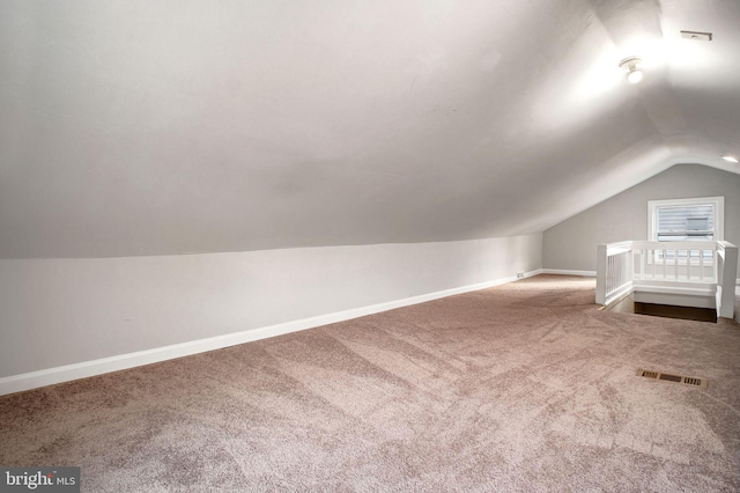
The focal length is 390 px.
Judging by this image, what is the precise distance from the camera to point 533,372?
2.73m

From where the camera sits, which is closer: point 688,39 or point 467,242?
point 688,39

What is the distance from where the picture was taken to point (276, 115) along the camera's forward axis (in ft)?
7.09

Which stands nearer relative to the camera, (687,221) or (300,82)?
(300,82)

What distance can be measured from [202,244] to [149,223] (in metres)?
0.55

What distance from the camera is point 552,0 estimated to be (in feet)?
7.22

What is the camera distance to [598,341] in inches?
137

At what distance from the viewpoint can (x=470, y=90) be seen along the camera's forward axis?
2684mm

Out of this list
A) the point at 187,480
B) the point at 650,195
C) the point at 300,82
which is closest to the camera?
the point at 187,480

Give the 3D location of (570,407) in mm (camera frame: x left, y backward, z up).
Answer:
(-1113, -2166, -895)

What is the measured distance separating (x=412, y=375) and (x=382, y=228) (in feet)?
6.43

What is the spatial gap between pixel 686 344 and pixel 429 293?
115 inches

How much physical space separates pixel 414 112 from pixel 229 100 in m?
1.25

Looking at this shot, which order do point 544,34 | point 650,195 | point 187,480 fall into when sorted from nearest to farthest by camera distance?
point 187,480, point 544,34, point 650,195

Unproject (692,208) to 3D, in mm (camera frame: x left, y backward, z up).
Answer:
(-6134, -7434, 716)

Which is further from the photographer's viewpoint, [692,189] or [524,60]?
[692,189]

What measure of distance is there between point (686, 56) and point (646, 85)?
0.81 m

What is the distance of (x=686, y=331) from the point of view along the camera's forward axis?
12.3 ft

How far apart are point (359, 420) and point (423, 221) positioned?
295 cm

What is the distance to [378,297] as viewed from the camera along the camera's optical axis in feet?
15.8

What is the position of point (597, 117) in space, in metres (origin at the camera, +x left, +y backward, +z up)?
(-2.34, -4.02, 1.33)

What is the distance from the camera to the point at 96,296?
2.78 metres

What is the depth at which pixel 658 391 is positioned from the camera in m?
2.38
